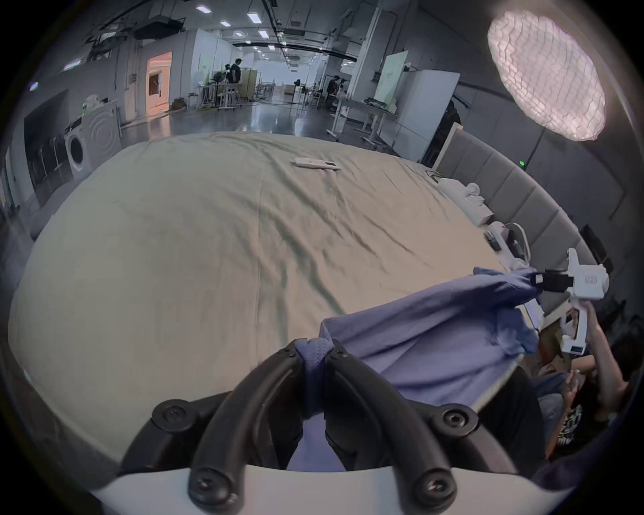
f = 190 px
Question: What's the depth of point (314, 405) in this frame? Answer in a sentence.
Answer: It's about 3.2 in away.

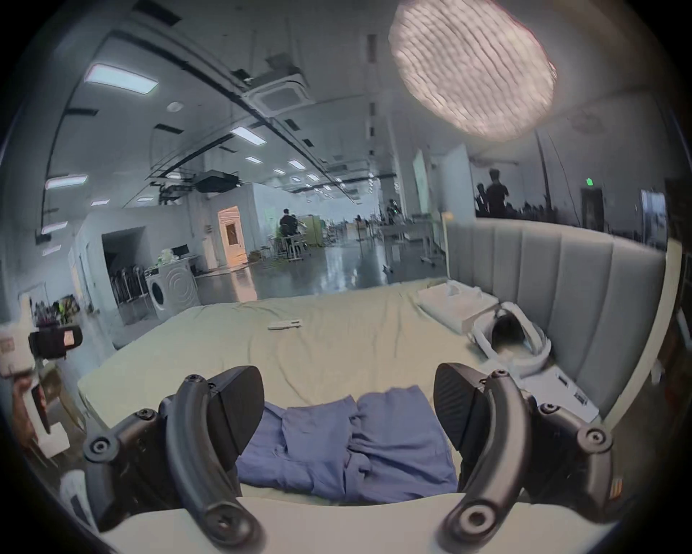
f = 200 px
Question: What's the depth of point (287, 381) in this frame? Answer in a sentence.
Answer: It's about 20.9 in away.

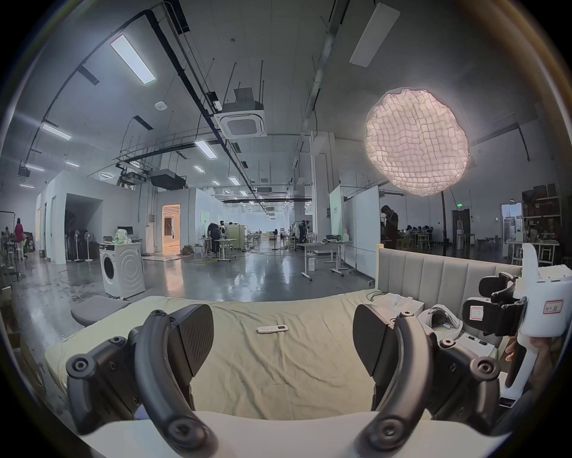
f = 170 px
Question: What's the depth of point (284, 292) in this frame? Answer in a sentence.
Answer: It's about 107.1 in away.

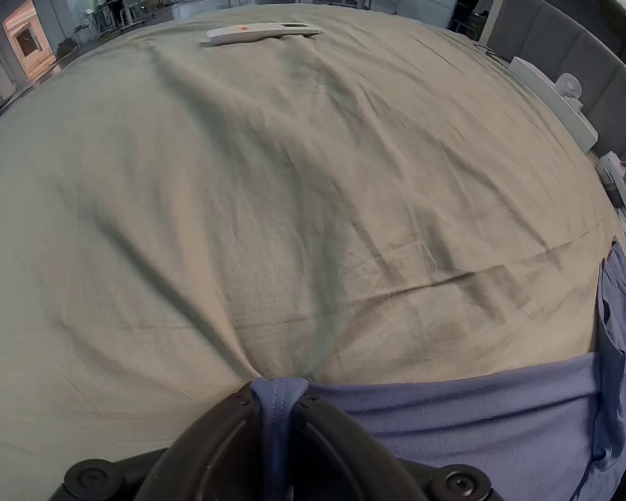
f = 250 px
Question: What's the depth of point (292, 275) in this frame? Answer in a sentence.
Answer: It's about 4.2 in away.

